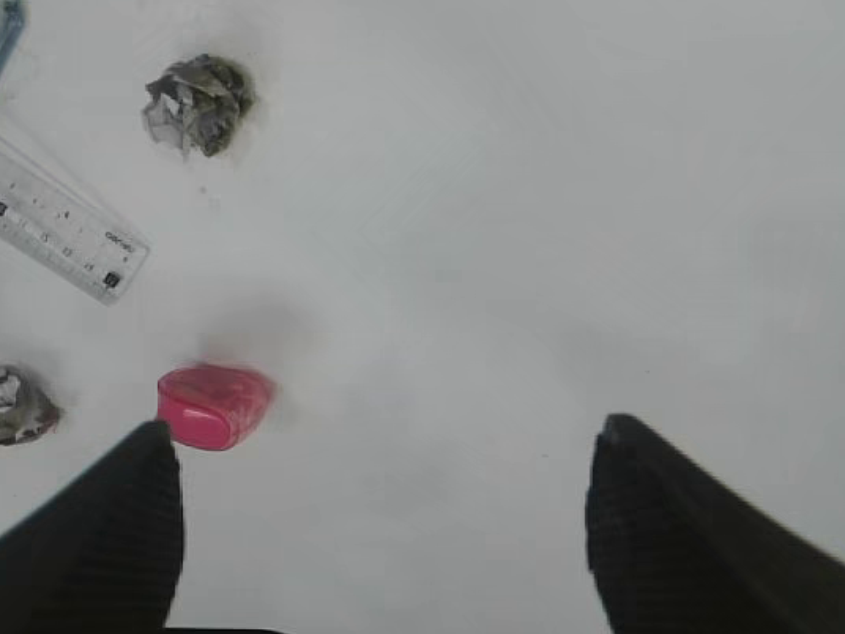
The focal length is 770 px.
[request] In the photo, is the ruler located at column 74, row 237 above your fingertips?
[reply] Yes.
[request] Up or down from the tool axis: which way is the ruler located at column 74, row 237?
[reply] Down.
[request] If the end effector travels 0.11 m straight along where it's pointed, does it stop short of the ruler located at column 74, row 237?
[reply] Yes.
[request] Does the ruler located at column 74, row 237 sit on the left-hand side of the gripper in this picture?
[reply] Yes.
